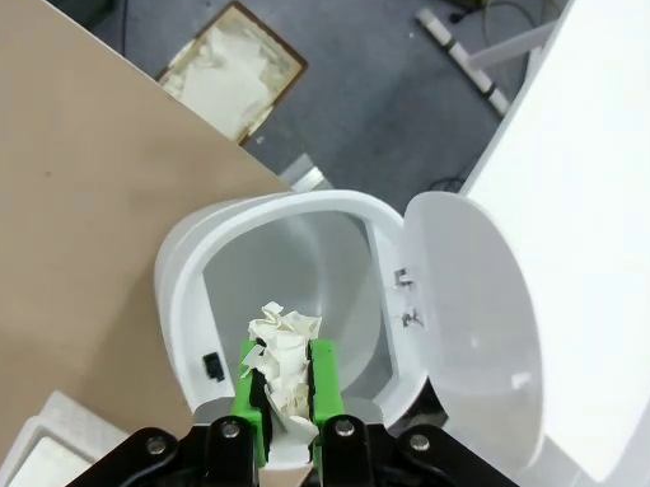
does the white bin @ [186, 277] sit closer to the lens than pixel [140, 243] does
yes
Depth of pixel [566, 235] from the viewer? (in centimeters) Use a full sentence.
In this image, the depth of pixel [566, 235] is roughly 49.1 cm.
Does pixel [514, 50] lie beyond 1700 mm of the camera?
no
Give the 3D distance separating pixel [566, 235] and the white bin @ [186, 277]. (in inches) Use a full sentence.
distance from pixel [566, 235] to the white bin @ [186, 277] is roughly 18.0 in
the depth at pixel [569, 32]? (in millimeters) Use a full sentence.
The z-distance from the camera to pixel [569, 32] is 487 mm.
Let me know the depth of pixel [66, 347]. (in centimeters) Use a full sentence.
Pixel [66, 347] is at a depth of 28.3 cm.
